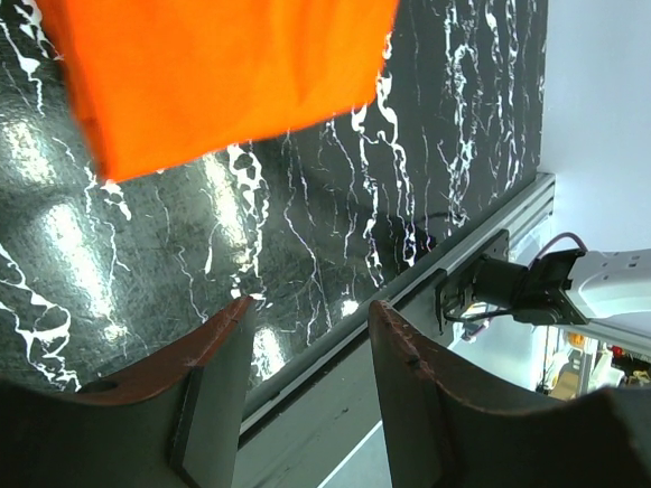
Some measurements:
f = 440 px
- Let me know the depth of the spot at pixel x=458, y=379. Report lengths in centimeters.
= 7.9
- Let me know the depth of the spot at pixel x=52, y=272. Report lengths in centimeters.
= 23.3
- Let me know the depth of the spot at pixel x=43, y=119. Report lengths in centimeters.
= 21.7
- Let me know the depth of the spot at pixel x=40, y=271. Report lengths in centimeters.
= 22.9
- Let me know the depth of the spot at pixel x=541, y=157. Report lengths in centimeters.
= 79.7
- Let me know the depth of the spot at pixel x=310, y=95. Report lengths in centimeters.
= 30.3
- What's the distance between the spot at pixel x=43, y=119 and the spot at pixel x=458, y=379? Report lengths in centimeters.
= 23.4
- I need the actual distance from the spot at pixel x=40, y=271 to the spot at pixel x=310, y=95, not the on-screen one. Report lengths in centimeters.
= 19.9
